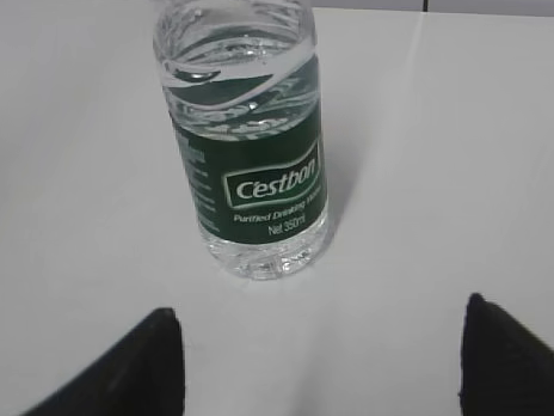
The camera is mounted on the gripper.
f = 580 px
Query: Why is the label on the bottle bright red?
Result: It isn't red; it's dark green.
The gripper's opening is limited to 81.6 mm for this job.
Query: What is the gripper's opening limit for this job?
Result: 81.6 mm
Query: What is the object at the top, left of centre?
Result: A bottle of water
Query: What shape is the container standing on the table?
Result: Roughly cylindrical
Query: Robot self-check: advance 7 centimeters in gripper direction; still short of the green label at pixel (266, 188)?
Result: yes
Query: Before grasping the green label at pixel (266, 188), does the gripper need to go left?
Result: yes
